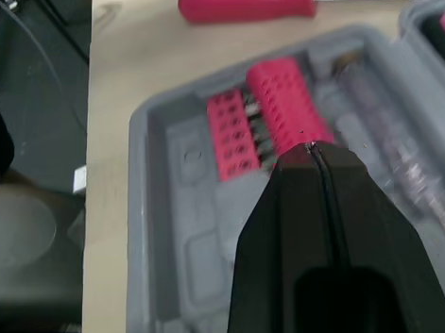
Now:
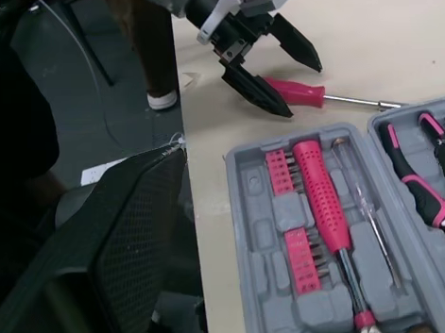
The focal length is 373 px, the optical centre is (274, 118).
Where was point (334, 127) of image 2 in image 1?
[336, 36]
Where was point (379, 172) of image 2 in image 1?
[441, 105]
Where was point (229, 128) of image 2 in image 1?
[157, 73]
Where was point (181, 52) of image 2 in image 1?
out of view
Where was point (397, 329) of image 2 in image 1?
out of view
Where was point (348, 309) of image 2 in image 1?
out of view
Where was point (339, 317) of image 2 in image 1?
out of view
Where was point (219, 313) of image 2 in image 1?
out of view
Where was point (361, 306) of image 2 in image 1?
out of view
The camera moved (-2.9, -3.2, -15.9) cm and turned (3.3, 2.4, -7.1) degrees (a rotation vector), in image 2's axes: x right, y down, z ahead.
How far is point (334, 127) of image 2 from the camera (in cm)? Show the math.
Same point in image 1: (336, 36)
Lens distortion: small
Corrected for the turn = (336, 36) rotated by (-3.3, -2.4, 7.1) degrees = (328, 66)
Disparity in y = 66 - 127 = -61 px
Pixels from centre = 66 - 118 = -52 px
Depth = (focal length × move down - pixels from centre × move ahead) / disparity = (373 × (-3.2) - (-52) × (-15.9)) / (-61) = (-1193.6 - 826.8) / (-61) = -2020.4 / (-61) = 33.1 cm
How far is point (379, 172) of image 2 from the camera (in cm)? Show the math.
Same point in image 1: (441, 105)
Lens distortion: small
Corrected for the turn = (441, 105) rotated by (-3.3, -2.4, 7.1) degrees = (422, 146)
Disparity in x = 422 - 379 = 43 px
Pixels from centre = 422 - 274 = 148 px
Depth = (focal length × move right - pixels from centre × move ahead) / disparity = (373 × (-2.9) - 148 × (-15.9)) / 43 = (-1081.7 - (-2353.2)) / 43 = 1271.5 / 43 = 29.6 cm
